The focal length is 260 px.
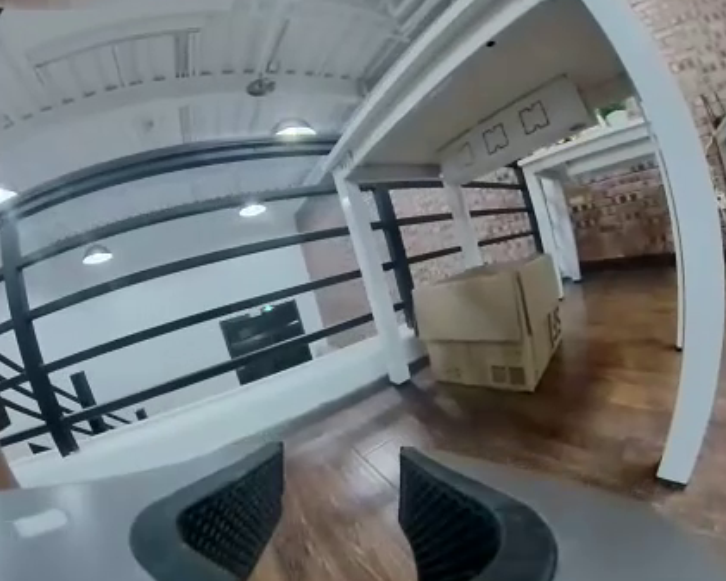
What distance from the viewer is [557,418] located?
422 millimetres

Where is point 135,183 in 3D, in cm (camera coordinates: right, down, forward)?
(-73.0, -37.5, 66.1)

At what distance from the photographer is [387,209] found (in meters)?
1.067

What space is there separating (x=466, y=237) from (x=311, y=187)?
0.614m

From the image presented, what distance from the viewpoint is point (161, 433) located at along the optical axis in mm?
573

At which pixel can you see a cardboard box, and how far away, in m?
(490,319), 0.576 m

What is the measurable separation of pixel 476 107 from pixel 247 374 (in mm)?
1003

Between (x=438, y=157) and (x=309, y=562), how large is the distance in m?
1.105

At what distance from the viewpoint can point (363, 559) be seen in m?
0.245

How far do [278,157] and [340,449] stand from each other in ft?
3.138

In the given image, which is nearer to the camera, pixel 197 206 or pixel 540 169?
pixel 197 206

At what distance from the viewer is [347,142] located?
0.651 meters

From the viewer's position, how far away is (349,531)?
11.68 inches

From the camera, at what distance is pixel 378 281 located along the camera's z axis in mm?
787

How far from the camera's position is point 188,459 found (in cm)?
58.8

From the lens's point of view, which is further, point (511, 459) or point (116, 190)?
point (116, 190)

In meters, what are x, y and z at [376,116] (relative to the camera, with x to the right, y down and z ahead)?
(0.036, -0.398, 0.553)

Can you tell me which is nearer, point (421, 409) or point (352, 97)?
point (421, 409)
